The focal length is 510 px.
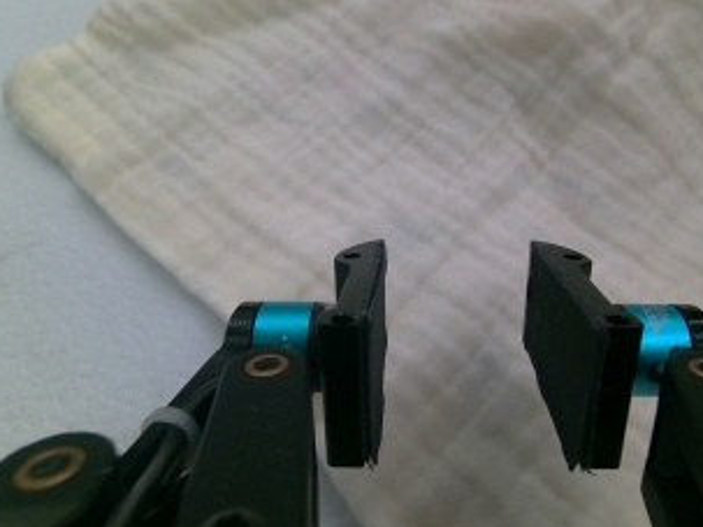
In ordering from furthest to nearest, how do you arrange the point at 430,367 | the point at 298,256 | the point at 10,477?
the point at 298,256 > the point at 430,367 > the point at 10,477

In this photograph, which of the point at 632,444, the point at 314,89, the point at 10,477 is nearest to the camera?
the point at 10,477

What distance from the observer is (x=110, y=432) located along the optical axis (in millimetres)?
125

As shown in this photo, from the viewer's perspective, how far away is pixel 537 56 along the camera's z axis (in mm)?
187

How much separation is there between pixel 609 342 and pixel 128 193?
0.147 m

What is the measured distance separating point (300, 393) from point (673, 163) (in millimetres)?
155

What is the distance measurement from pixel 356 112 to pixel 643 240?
0.103 metres

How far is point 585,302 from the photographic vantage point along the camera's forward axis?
0.070 metres

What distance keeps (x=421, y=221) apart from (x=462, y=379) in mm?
50

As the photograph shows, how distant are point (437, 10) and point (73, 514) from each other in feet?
0.690

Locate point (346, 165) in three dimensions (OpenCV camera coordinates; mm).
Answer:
(-1, -32, 164)

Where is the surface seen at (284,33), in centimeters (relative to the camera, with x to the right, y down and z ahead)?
(-2.6, -9.1, 20.2)

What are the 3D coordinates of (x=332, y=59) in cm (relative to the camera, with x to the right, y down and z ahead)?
(-0.7, -7.8, 19.3)

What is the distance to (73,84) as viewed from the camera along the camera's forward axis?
0.632ft

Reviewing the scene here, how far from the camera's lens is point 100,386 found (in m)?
0.131

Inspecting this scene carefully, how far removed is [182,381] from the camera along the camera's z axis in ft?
0.428

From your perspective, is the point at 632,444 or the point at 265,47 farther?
the point at 265,47

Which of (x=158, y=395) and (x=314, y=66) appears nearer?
(x=158, y=395)

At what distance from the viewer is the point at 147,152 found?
0.173 metres

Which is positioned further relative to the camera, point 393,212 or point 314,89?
point 314,89

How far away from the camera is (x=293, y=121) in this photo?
0.578 feet

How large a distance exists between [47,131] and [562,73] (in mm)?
183

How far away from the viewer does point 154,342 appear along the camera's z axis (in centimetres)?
13.7
